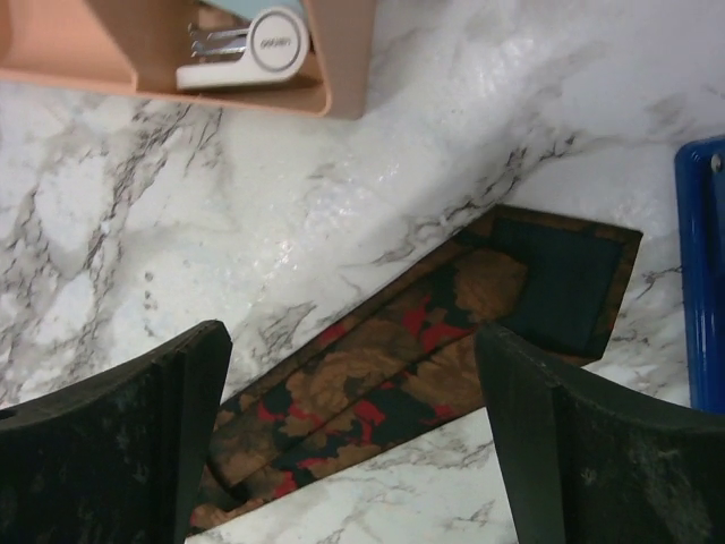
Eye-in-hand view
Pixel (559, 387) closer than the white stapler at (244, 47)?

yes

